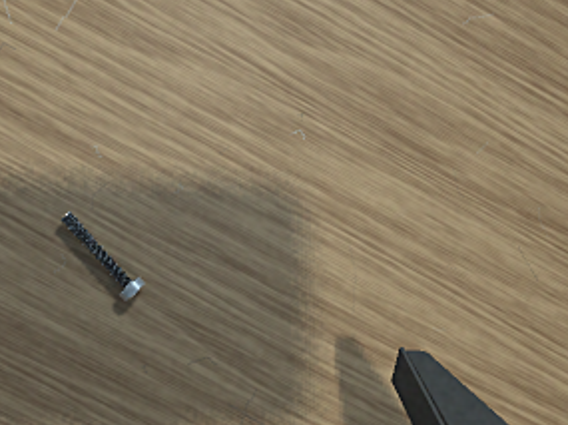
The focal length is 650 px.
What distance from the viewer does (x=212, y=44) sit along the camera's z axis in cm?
15.0

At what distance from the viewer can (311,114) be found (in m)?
0.15

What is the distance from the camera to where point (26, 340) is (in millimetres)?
122

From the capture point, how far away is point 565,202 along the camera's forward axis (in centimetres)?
17.4

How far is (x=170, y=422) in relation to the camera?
0.423 feet

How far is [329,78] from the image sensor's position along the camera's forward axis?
0.521ft

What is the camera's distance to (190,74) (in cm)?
14.7

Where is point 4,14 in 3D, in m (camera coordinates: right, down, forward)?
(-0.060, -0.043, 0.134)

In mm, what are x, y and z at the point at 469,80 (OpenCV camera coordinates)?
(44, -32, 172)

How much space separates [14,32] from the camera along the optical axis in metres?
0.13

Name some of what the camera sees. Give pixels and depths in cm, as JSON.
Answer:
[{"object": "bolt", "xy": [102, 258], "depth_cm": 12.7}]

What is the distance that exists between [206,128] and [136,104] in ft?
0.05
